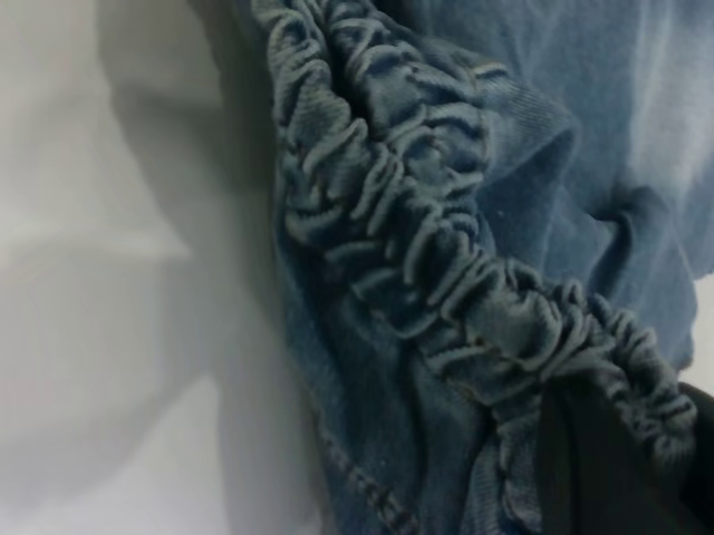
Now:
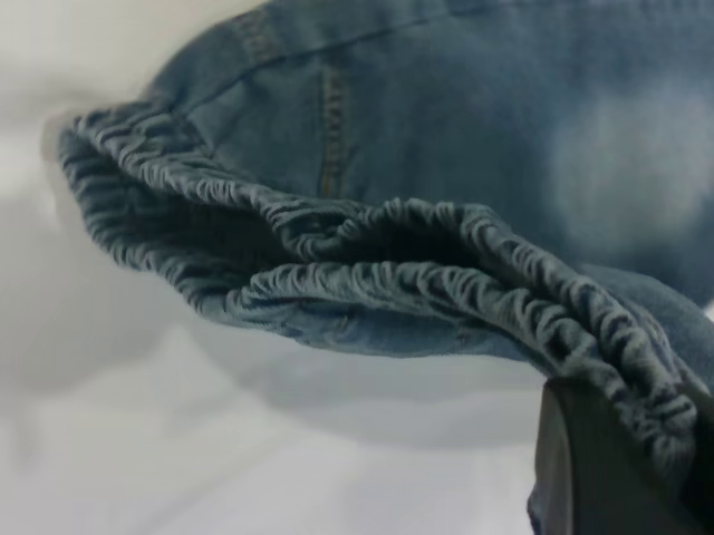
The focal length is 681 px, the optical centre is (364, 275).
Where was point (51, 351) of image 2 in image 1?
out of view
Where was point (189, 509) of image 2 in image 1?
out of view
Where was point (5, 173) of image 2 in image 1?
out of view
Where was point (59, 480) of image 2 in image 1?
out of view
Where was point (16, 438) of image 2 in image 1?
out of view
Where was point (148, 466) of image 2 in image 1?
out of view
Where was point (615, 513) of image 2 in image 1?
on the gripper
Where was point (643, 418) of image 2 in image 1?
on the gripper
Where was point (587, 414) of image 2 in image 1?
on the gripper
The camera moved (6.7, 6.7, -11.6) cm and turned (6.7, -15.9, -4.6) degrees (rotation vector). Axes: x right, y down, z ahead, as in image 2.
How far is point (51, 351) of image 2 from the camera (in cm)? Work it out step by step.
Match in image 1: out of view, so can't triangulate
Depth ≈ 28.7 cm
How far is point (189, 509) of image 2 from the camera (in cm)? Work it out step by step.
Match in image 1: out of view, so can't triangulate
Depth ≈ 32.3 cm
